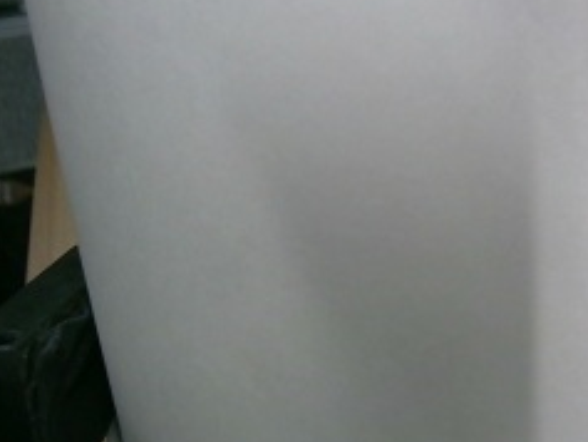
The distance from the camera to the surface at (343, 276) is 0.051 m.
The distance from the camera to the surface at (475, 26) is 0.050 m.
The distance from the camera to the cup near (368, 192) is 0.050 m.
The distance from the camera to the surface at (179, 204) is 0.055 m.
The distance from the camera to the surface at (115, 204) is 0.058 m.
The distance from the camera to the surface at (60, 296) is 0.071 m.
